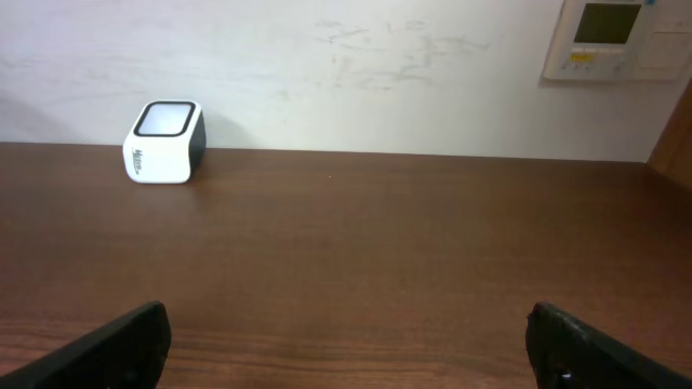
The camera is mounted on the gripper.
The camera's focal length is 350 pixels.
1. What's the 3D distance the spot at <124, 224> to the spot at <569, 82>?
68.7 centimeters
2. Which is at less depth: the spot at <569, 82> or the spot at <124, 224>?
the spot at <124, 224>
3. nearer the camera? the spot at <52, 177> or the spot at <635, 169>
the spot at <52, 177>
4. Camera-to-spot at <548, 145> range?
62.6 centimeters
